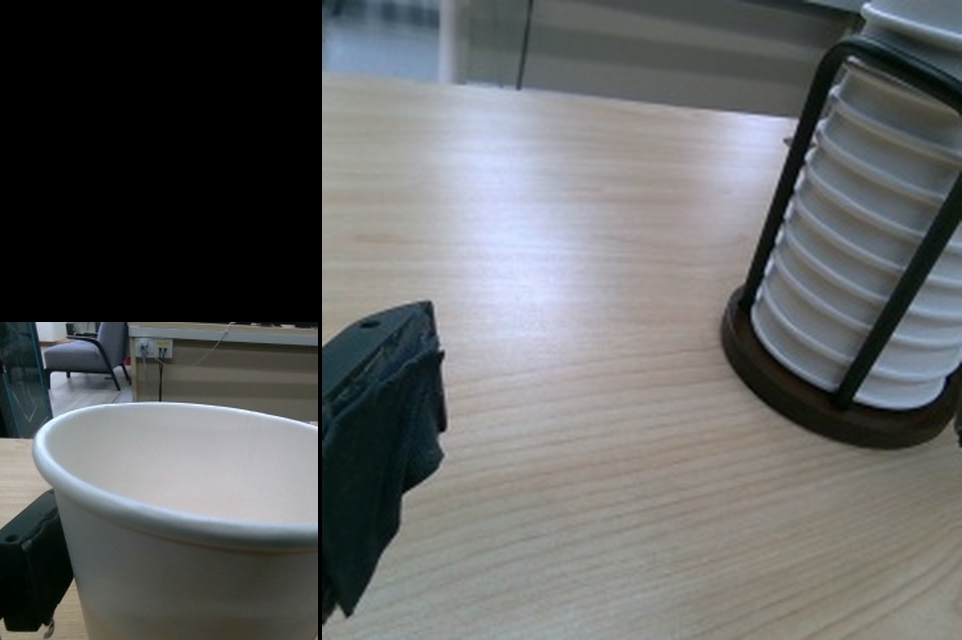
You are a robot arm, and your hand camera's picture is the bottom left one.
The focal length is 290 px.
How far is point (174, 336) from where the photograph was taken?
1284mm

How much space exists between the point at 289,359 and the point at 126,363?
2.754 meters

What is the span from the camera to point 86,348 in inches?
117.02

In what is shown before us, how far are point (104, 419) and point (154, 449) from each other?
2.4 centimetres

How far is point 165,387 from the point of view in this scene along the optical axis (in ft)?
4.633

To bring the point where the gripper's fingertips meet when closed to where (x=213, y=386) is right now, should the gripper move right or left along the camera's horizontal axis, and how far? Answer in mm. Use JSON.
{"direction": "right", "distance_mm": 254}

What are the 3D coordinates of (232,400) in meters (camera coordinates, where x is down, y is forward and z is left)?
(-0.402, 1.419, -0.371)

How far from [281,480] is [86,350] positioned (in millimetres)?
3227

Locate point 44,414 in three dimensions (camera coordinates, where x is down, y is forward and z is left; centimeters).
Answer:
(-44.0, 194.9, 74.7)

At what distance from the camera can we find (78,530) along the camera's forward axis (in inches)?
2.21

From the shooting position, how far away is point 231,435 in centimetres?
11.5

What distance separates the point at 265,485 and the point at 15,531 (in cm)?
8.5

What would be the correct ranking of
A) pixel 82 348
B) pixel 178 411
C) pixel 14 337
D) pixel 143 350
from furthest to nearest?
pixel 82 348 → pixel 14 337 → pixel 143 350 → pixel 178 411

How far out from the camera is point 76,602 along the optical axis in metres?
0.162

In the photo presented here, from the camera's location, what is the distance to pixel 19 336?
1.576 m

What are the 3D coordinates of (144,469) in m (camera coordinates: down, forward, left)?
(-0.004, 0.107, 0.005)

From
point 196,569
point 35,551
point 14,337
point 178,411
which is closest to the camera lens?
point 196,569

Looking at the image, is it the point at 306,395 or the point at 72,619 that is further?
the point at 306,395

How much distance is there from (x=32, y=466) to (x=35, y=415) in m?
1.676

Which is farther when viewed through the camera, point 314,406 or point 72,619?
point 314,406

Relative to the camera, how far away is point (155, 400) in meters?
1.448

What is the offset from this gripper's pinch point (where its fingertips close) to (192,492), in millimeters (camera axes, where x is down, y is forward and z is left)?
(-2, 10, 3)

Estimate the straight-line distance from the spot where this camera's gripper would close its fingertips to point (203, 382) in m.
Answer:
1.380

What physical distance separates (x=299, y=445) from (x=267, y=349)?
55.35 inches

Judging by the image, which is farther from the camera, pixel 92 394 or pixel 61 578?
pixel 92 394

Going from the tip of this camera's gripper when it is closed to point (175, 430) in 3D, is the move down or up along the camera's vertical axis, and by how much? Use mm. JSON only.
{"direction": "up", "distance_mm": 26}

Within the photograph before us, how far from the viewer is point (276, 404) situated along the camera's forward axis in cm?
141.1
